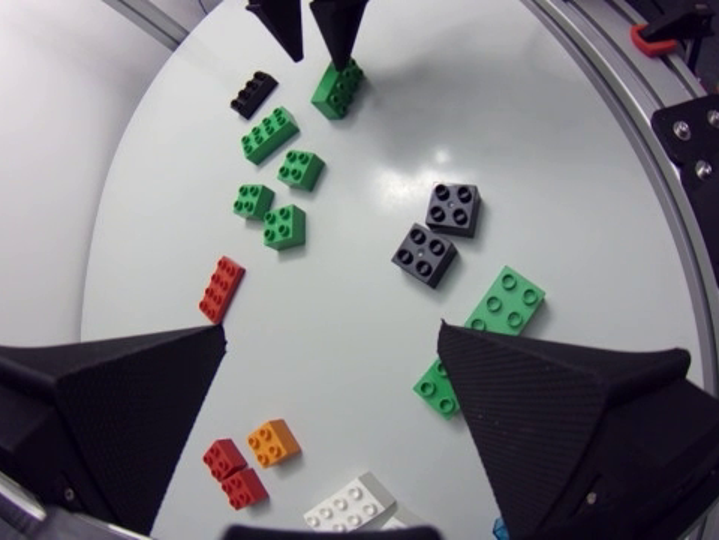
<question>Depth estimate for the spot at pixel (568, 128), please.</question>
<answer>20.5 cm</answer>
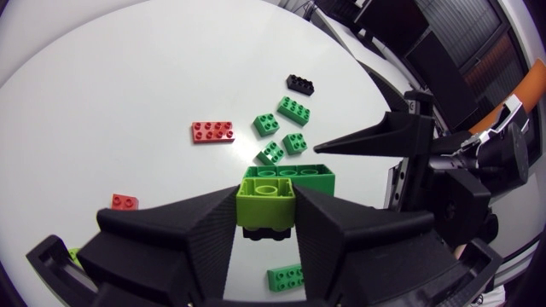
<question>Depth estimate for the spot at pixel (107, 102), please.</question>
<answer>23.2 cm</answer>
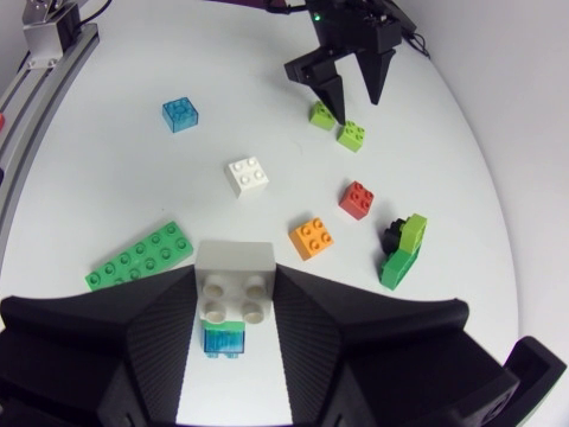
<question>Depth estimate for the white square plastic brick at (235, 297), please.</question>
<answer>10.3 cm</answer>
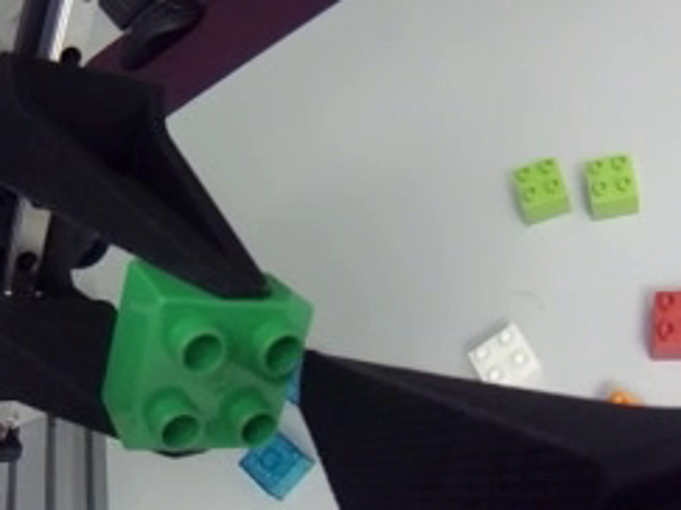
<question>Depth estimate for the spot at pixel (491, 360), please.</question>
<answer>34.3 cm</answer>
